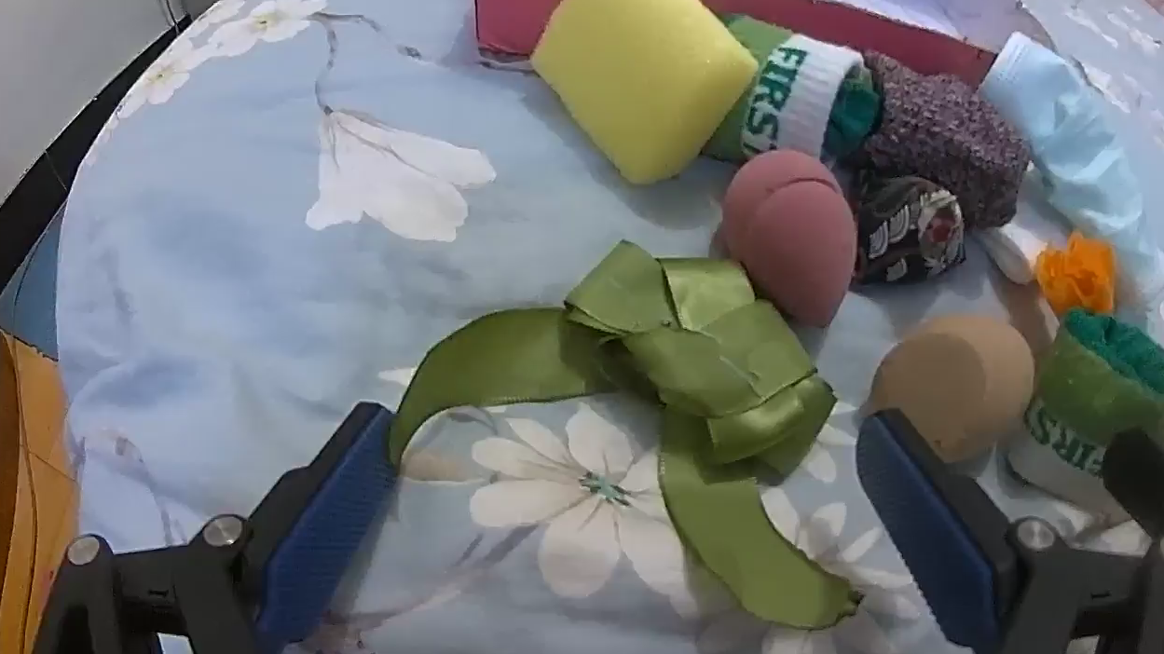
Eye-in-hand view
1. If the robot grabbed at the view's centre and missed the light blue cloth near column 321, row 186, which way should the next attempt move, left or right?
left
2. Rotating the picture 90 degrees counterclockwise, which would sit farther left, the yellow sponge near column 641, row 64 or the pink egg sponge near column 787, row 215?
the yellow sponge
